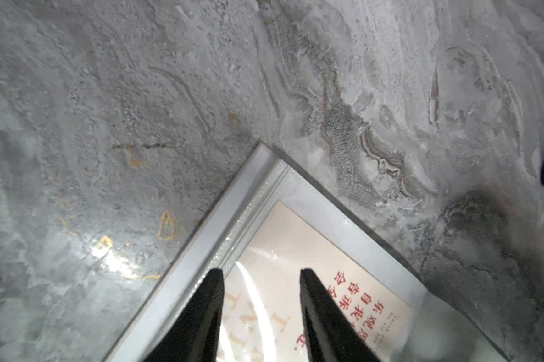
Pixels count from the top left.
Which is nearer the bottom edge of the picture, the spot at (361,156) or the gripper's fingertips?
The gripper's fingertips
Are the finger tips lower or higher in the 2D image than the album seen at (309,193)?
Lower
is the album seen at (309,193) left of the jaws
No
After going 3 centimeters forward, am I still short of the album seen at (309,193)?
Yes
